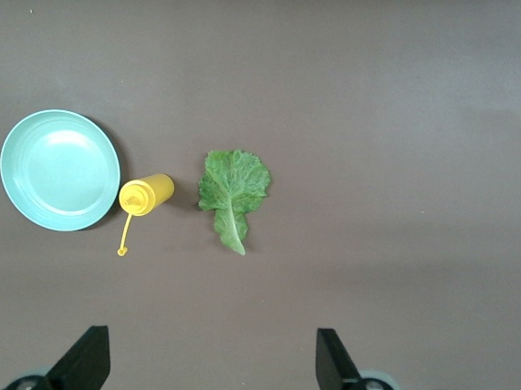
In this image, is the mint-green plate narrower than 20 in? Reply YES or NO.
YES
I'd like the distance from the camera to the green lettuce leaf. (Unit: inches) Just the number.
22.6
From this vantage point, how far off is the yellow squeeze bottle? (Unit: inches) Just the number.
17.9
